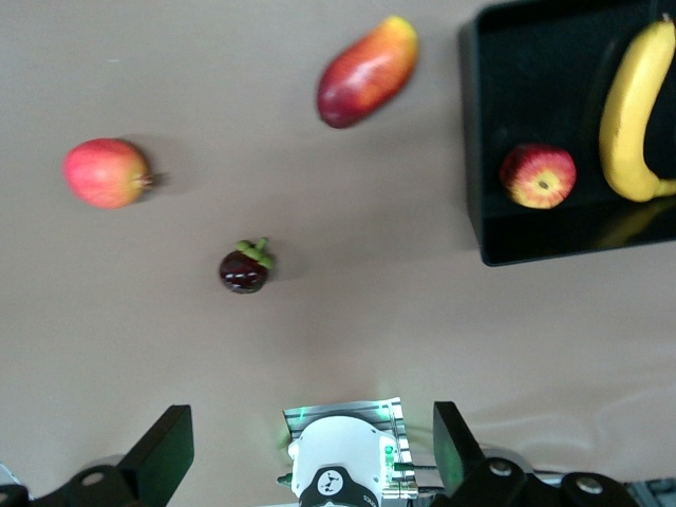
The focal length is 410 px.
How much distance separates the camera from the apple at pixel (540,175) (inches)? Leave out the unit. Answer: 16.5
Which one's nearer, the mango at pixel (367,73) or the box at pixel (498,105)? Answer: mango
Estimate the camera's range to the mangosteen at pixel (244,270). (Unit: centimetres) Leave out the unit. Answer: 49.8
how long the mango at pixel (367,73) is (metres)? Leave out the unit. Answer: 0.117
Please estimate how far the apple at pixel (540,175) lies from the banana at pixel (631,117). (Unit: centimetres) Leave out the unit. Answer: 10.9
